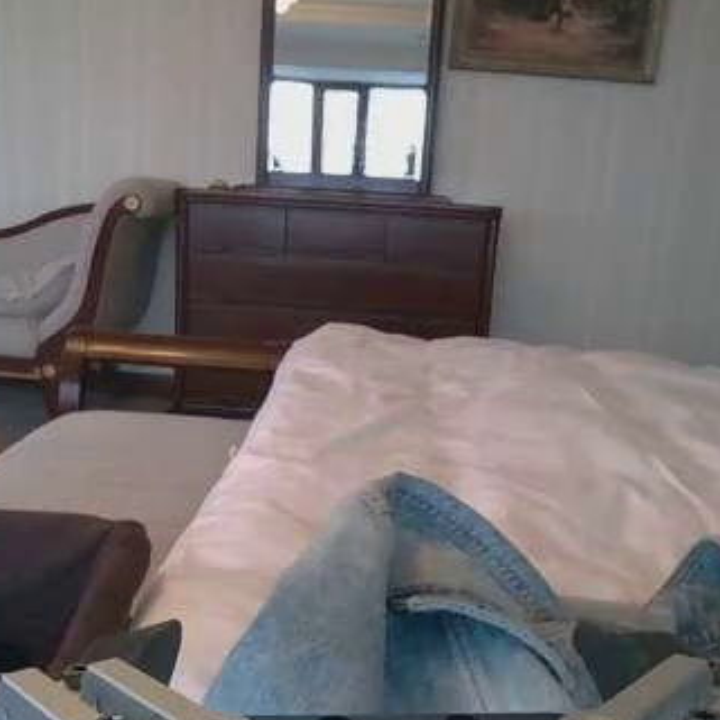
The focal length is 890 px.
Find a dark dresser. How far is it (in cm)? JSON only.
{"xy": [272, 261], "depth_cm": 319.8}
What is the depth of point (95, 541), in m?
0.609
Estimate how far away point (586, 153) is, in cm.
353.1
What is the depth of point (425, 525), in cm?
54.4
